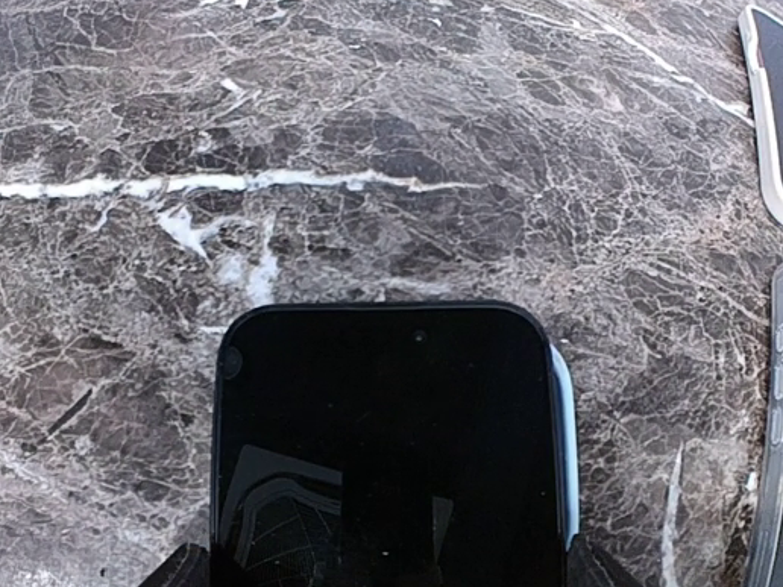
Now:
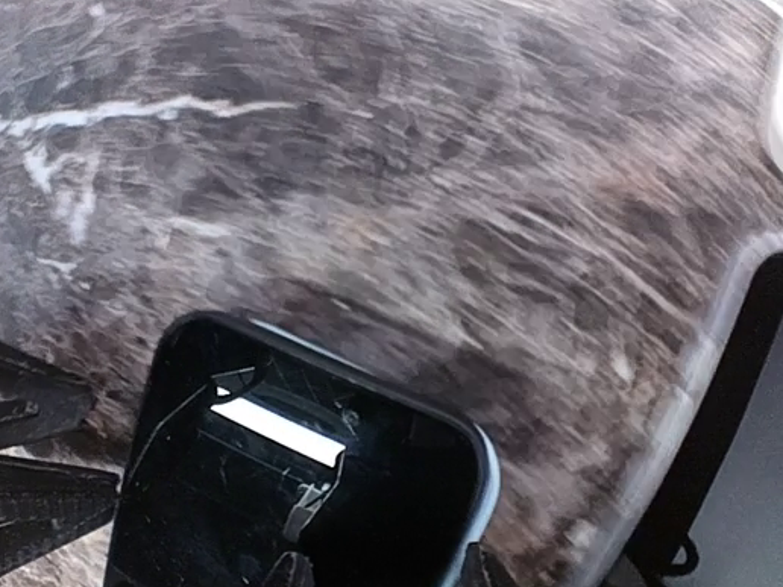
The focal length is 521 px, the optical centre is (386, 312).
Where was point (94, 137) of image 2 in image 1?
[261, 202]
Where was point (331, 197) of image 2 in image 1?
[531, 257]
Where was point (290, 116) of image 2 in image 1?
[477, 194]
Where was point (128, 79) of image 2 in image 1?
[292, 151]
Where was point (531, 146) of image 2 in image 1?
[647, 217]
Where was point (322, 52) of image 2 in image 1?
[487, 146]
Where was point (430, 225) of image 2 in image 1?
[605, 274]
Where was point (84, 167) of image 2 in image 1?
[253, 230]
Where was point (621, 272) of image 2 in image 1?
[718, 294]
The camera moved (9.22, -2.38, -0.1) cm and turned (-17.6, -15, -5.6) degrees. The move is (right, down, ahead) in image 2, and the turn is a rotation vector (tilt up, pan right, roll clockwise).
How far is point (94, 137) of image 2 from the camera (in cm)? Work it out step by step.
Match in image 1: (261, 202)
Lens distortion: too large to triangulate
Depth ~ 13.1 cm
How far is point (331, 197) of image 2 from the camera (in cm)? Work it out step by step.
Match in image 1: (531, 257)
Lens distortion: small
With the camera's turn undone = (531, 257) rotated by (17.6, 15, 5.6) degrees = (731, 91)
Shift in x = 731 - 331 = 400 px
Pixels from centre = 731 - 386 = 345 px
Depth = (focal length * move right - pixels from centre * move ahead) / shift = (521 * 9.22 - 345 * (-0.1)) / 400 = (4803.62 - (-34.5)) / 400 = 4838.12 / 400 = 12.1 cm
